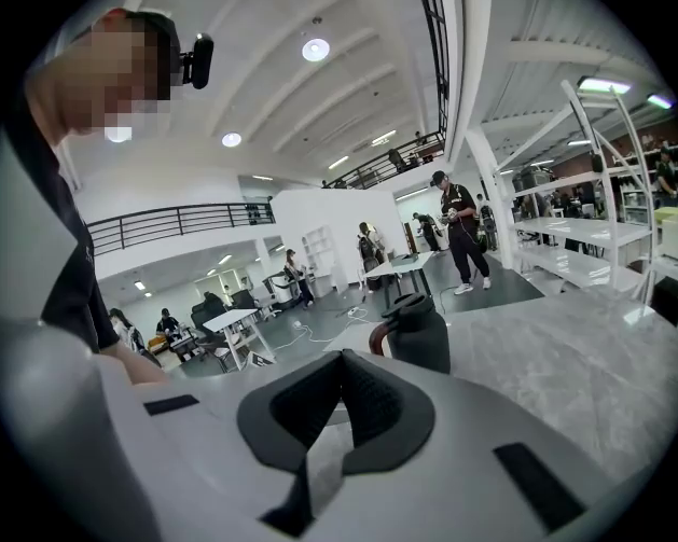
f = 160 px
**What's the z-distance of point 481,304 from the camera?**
155.9 cm.

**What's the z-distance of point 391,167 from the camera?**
484.5 cm.

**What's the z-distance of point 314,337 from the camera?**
243.5 cm.

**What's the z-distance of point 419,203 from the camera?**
504.6 cm.

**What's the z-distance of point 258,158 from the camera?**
528.6 cm.

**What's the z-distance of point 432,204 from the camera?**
485.4 cm.

